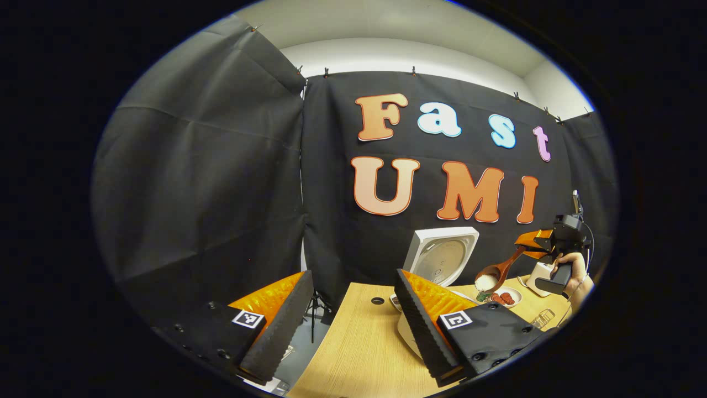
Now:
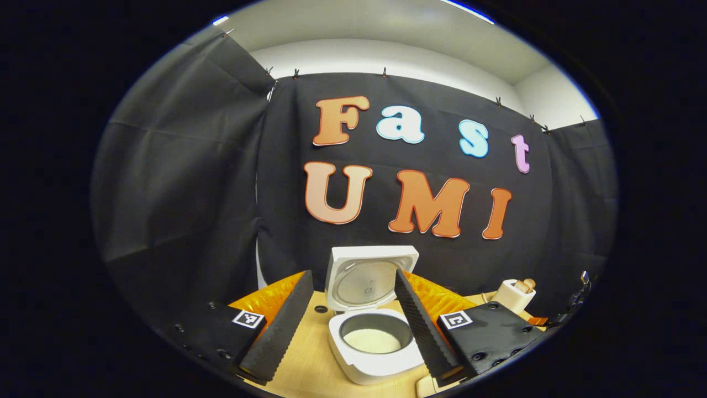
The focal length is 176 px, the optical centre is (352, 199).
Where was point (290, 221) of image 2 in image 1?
[338, 216]
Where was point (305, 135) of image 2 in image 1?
[347, 131]
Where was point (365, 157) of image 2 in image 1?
[410, 150]
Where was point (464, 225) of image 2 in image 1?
[502, 211]
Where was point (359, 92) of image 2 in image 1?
[395, 89]
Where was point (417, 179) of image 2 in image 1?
[460, 170]
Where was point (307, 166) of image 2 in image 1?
[354, 160]
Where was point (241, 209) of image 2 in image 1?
[289, 206]
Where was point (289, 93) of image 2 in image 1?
[324, 91]
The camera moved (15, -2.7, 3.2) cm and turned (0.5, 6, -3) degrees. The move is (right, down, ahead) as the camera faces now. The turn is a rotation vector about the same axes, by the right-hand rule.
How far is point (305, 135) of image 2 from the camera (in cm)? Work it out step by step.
Same point in image 1: (347, 131)
Lens distortion: too large to triangulate
Estimated depth ≈ 82.4 cm
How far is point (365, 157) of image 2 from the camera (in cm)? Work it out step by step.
Same point in image 1: (410, 150)
Lens distortion: too large to triangulate
Estimated depth ≈ 77.7 cm
